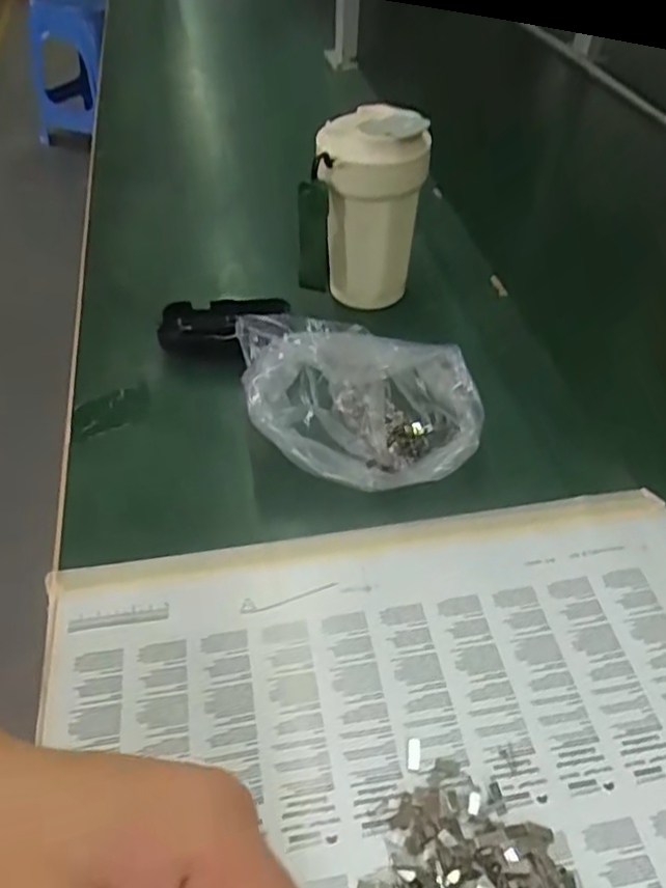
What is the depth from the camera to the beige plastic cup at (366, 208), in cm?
56.4
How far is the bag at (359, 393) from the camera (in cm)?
48.3
